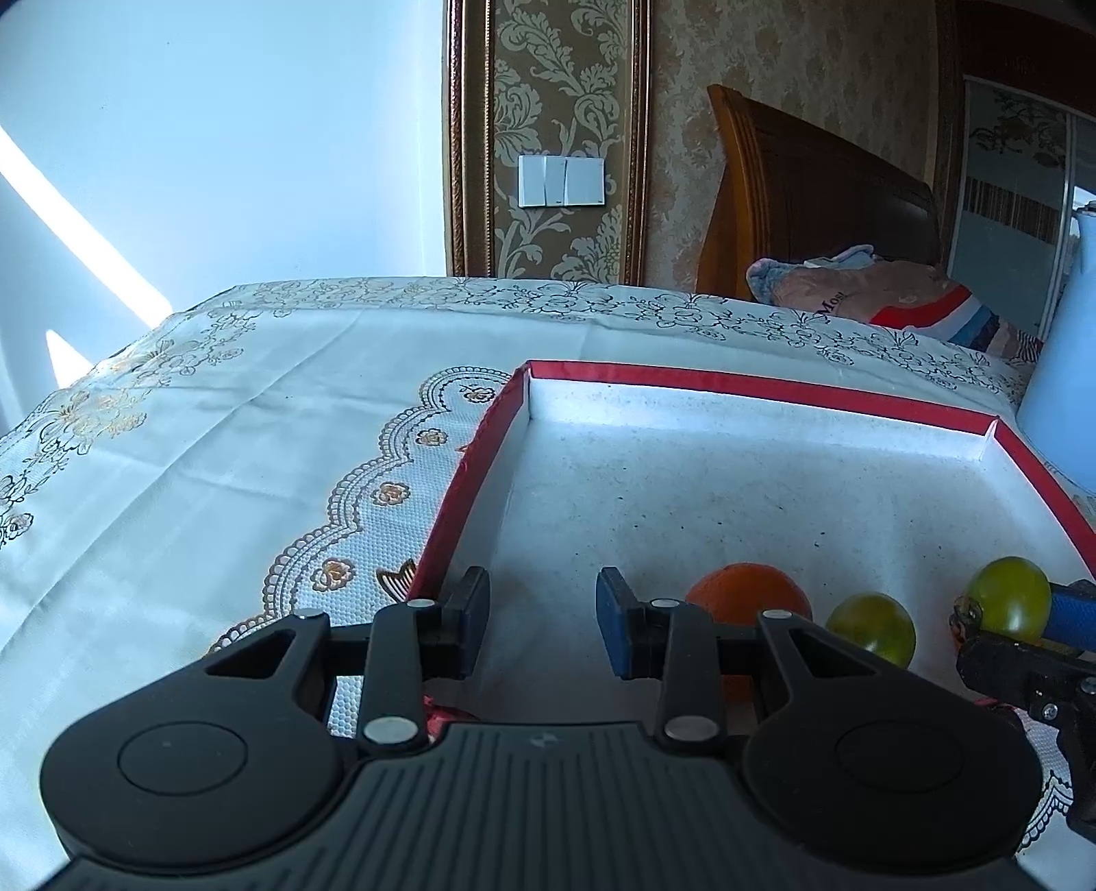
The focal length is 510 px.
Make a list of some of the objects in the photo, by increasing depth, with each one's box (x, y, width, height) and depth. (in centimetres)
orange fruit: [686, 563, 126, 140], 13.9 cm
white box with red rim: [411, 361, 685, 362], 24.0 cm
white light switch: [519, 156, 27, 51], 75.5 cm
white light switch: [545, 156, 25, 50], 77.5 cm
white light switch: [562, 157, 43, 49], 81.8 cm
pillow: [747, 252, 295, 111], 103.2 cm
wooden bed headboard: [695, 85, 246, 215], 103.5 cm

